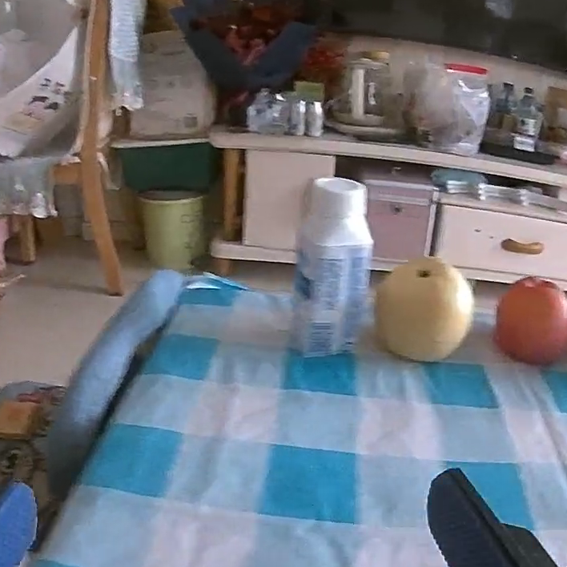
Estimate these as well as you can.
[request] Packing a shelf left to right in the order shown in the photo, does the yellow pear go in after or before the red apple?
[reply] before
[request] Drag the yellow pear horizontally toward the nearest side edge of the frame. Which of its sides is at the back, left or right?
[reply] left
[request] In a selfie-style mirrored version of this photo, is the white cabinet @ (461, 204) on the left side?
[reply] yes
